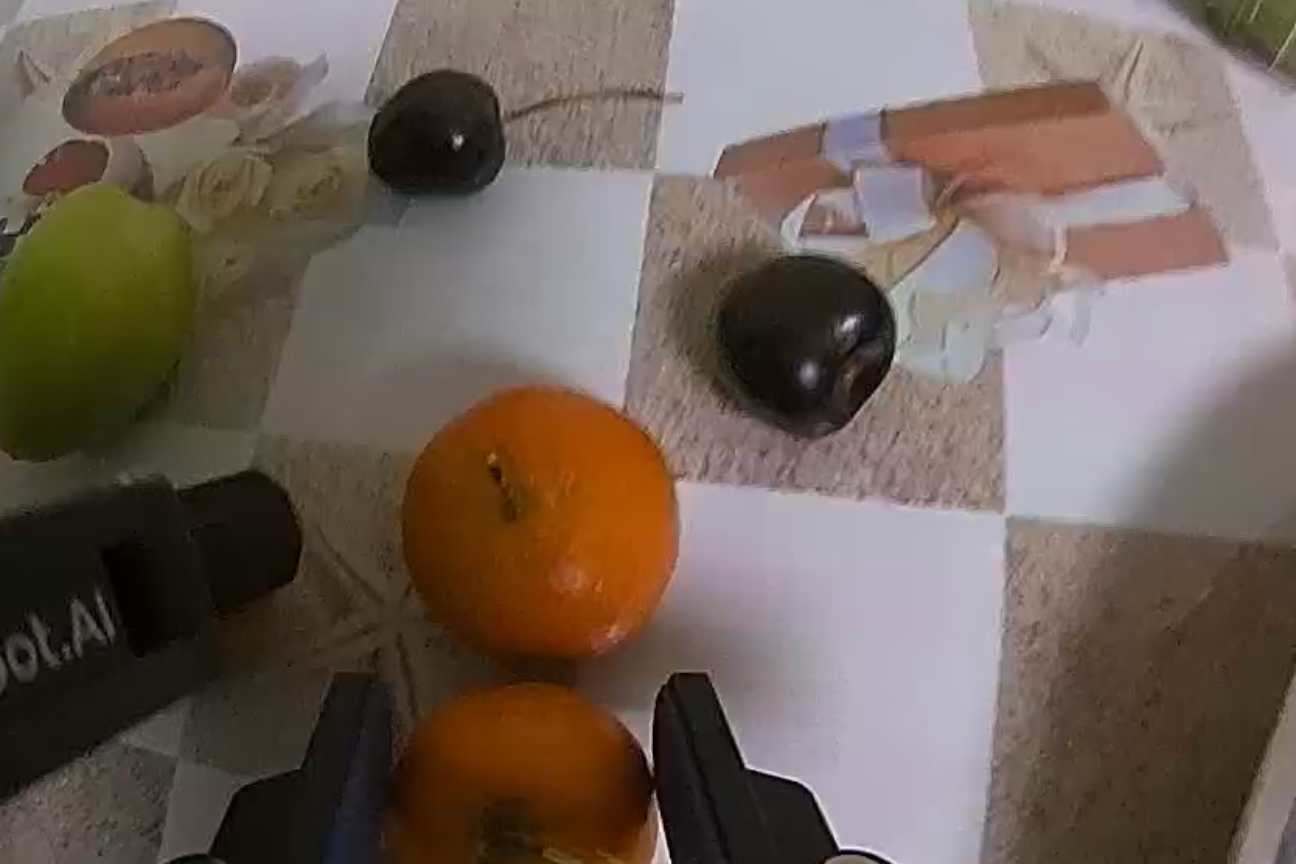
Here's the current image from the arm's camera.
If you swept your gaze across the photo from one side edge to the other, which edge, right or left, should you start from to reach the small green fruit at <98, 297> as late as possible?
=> Right.
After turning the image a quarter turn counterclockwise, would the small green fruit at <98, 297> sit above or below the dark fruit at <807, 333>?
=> Below.
